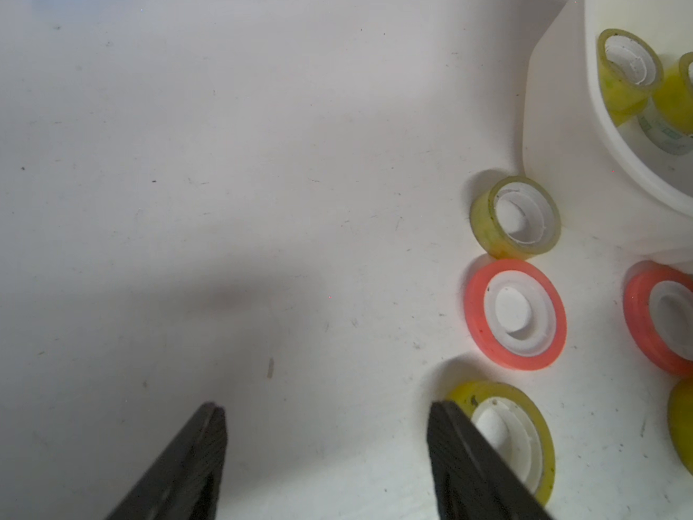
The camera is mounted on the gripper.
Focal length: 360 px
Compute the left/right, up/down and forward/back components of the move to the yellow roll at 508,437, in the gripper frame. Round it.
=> Move the gripper 3 inches right, 3 inches down and 2 inches forward.
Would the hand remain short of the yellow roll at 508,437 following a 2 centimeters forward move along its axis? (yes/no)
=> yes
